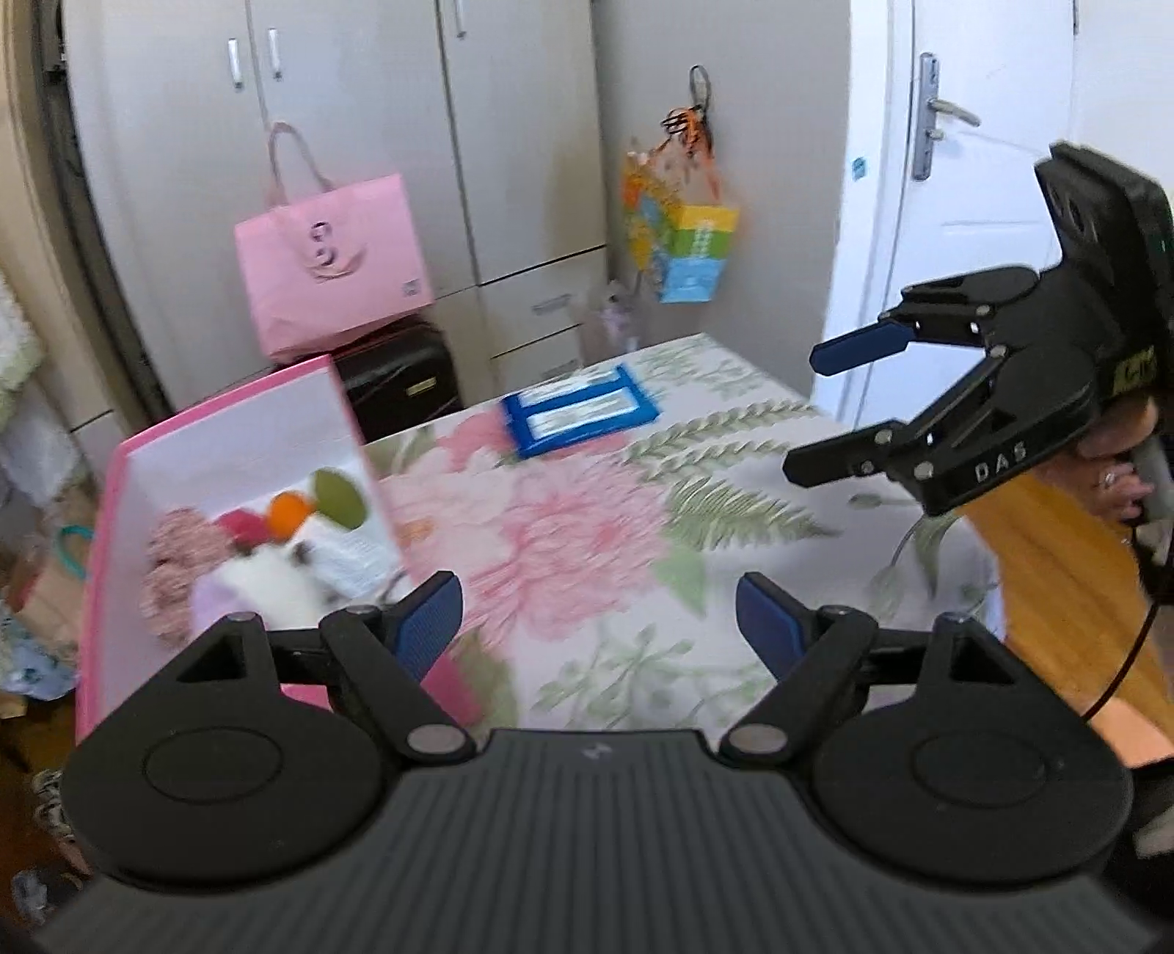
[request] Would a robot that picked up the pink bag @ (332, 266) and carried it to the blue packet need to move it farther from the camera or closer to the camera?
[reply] Closer
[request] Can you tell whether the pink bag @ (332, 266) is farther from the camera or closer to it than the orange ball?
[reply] Farther
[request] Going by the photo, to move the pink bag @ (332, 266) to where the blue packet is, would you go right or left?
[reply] Right
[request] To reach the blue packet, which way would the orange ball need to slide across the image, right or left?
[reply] Right
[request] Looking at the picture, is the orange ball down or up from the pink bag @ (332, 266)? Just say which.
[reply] Down
